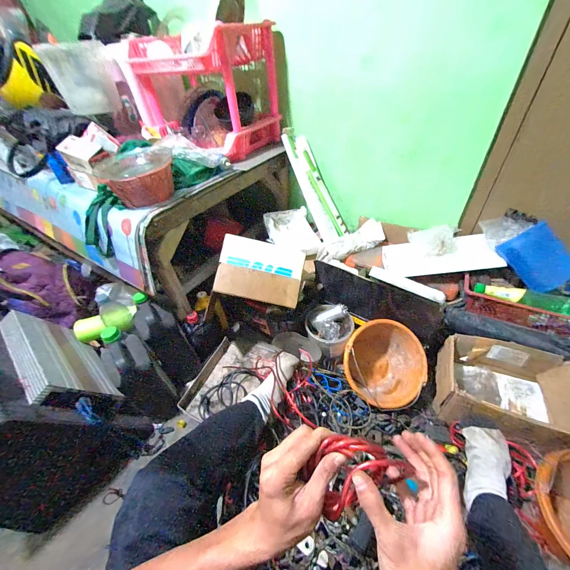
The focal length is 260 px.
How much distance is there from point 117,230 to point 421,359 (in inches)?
38.28

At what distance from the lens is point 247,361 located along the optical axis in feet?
3.330

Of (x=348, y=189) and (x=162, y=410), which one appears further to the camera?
(x=348, y=189)

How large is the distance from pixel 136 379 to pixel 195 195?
60.7 centimetres

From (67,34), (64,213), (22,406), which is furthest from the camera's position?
(67,34)

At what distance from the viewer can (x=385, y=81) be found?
804 millimetres

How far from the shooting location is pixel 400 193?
0.952 metres

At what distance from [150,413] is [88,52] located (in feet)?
4.103

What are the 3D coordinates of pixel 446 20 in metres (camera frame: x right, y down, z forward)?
(0.419, -0.686, 0.688)

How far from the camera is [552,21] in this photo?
600mm

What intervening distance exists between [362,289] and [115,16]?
128.4cm

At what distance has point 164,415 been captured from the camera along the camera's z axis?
2.872 feet

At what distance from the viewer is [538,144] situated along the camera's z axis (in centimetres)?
74.2

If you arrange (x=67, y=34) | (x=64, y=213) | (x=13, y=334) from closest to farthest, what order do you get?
(x=13, y=334)
(x=64, y=213)
(x=67, y=34)

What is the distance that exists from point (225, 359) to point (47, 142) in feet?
3.019

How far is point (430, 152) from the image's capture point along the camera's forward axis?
0.839 m

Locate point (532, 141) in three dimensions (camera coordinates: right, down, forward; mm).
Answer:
(693, -401, 741)

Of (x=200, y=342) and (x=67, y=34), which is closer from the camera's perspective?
(x=200, y=342)

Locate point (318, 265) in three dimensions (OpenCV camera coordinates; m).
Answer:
(0.123, -0.070, 0.970)

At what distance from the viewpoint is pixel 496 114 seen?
0.711 metres

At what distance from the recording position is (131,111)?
1048mm

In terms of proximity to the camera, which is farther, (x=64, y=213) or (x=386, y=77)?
(x=64, y=213)

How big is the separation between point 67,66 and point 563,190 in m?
1.607
